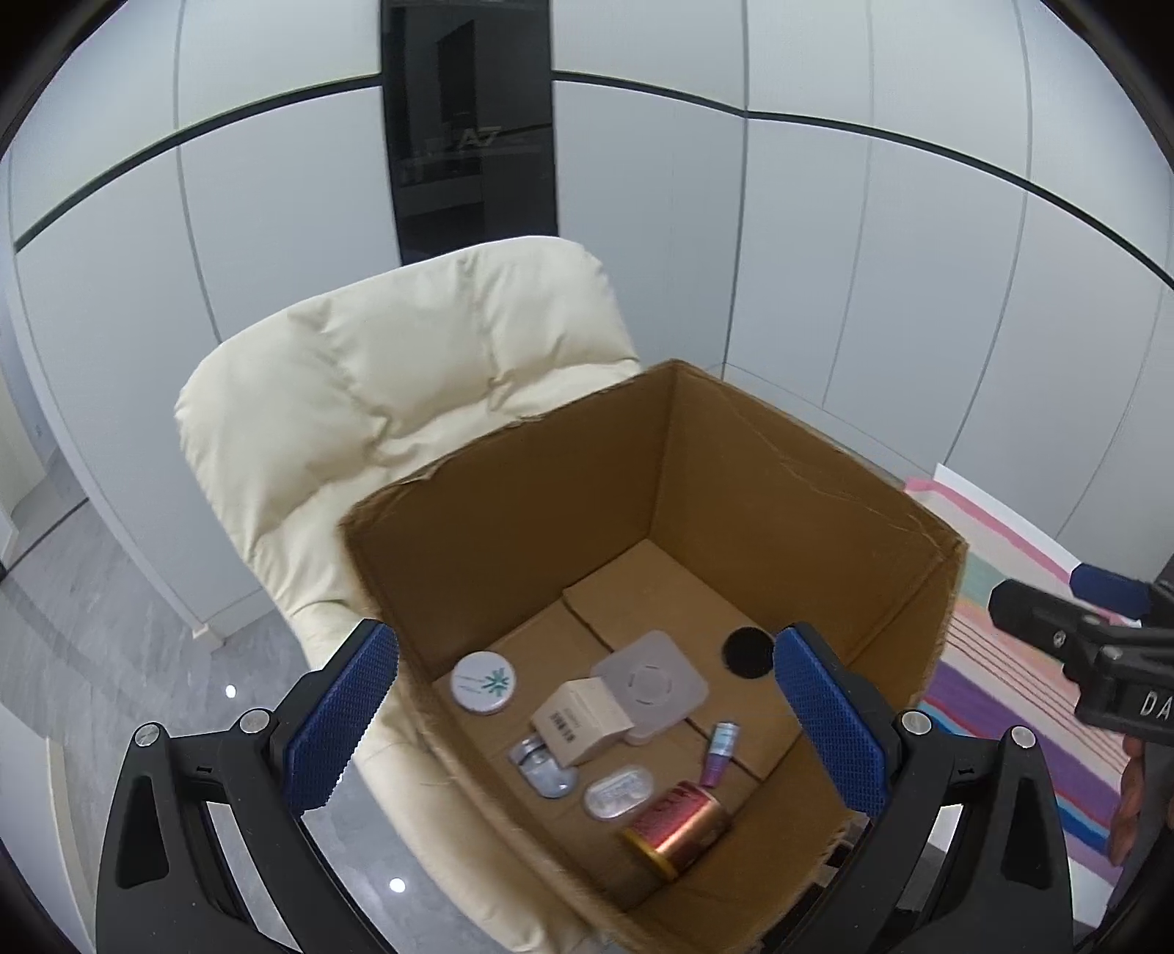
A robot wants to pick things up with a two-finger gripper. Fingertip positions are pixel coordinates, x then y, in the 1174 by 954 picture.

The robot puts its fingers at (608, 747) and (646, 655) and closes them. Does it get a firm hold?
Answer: No

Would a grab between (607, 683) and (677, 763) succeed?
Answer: No

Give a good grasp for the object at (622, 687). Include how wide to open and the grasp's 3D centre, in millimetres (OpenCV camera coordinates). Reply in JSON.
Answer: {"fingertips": [[583, 666], [639, 752]], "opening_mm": 86, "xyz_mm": [20, 163, 319]}

